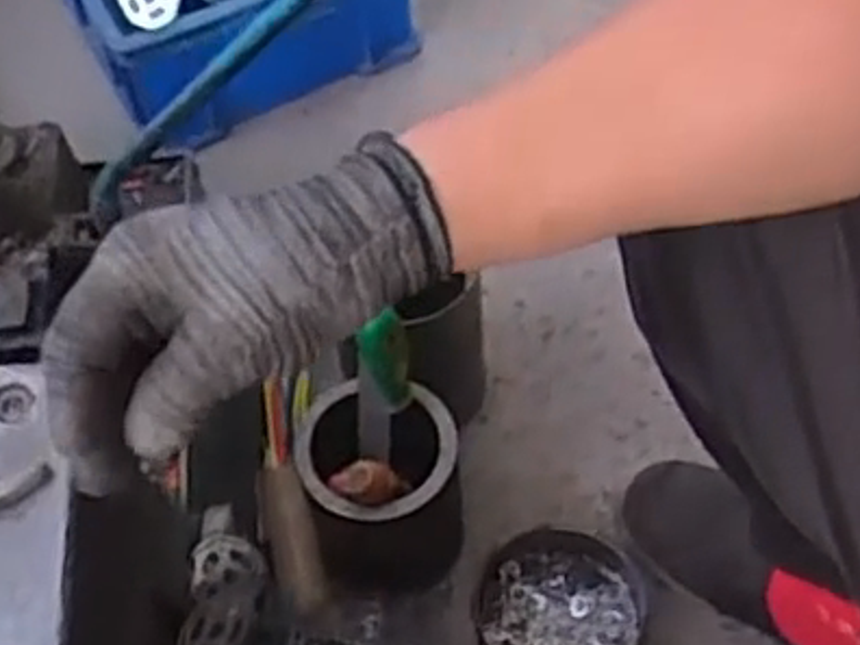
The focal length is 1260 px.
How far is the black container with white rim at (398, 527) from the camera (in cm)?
91.8
